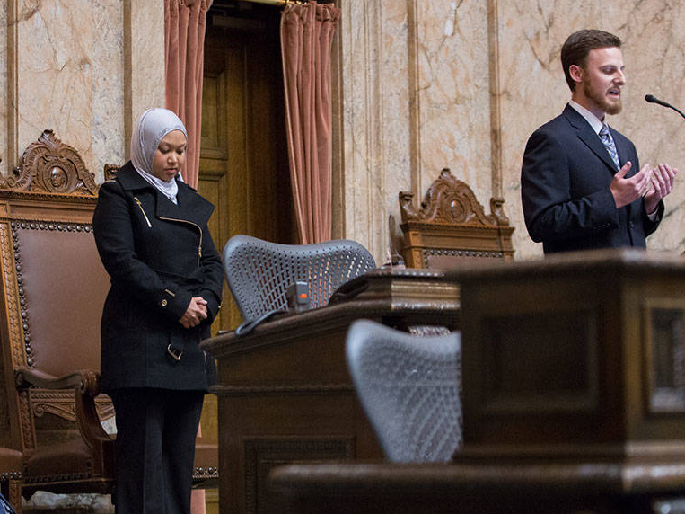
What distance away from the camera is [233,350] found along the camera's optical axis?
711cm

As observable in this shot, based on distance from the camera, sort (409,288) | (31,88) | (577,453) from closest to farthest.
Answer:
(577,453) < (409,288) < (31,88)

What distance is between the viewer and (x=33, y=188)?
457 inches

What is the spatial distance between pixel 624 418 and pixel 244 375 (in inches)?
152

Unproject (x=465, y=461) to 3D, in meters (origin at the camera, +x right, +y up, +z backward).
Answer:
(0.16, -0.26, -3.56)

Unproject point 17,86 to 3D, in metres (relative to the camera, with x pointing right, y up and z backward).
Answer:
(-1.40, 0.73, -11.95)

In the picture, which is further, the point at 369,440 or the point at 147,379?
the point at 147,379

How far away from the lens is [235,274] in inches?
306

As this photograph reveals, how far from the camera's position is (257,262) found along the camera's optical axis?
25.9 ft

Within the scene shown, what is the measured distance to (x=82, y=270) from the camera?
11.5m

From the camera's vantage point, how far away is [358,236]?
13522 mm

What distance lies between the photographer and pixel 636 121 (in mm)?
15293

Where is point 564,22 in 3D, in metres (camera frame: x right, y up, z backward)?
(1.19, 1.26, -15.05)

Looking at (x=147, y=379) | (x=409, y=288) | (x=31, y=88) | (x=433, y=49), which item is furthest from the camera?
(x=433, y=49)

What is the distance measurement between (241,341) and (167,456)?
213 centimetres

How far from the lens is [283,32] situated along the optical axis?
13495 mm

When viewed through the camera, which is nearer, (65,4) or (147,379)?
(147,379)

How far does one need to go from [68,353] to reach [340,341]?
4.83m

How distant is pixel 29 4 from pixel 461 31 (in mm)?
3041

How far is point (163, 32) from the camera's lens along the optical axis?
12734 millimetres

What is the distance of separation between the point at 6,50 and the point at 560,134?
537 centimetres

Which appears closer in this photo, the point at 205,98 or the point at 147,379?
the point at 147,379

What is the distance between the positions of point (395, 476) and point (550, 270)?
1.27 ft
